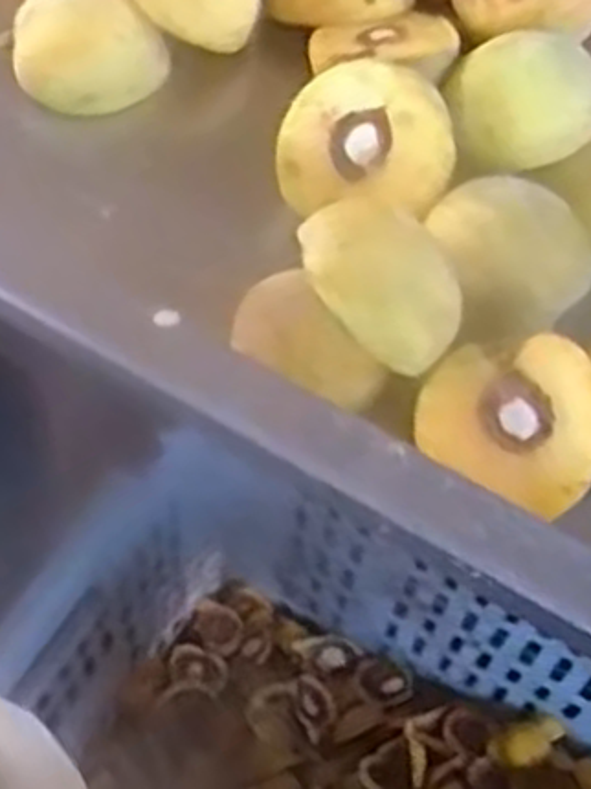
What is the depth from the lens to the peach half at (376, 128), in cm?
48.5
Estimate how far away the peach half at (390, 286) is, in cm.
41.9
